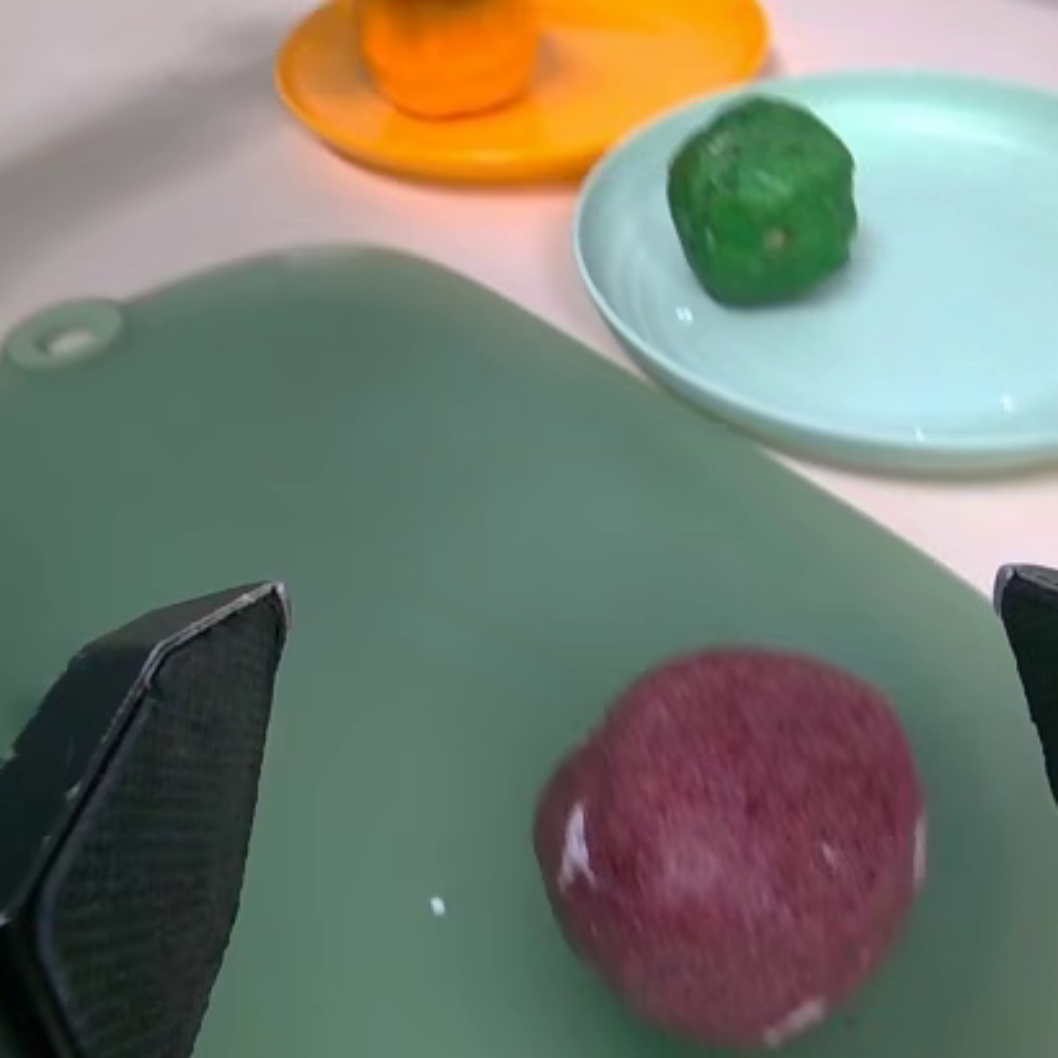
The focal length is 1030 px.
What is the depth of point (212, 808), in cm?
7.9
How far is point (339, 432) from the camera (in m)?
0.277
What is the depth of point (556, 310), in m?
0.312
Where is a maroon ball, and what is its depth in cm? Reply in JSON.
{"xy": [736, 837], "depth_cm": 14.2}
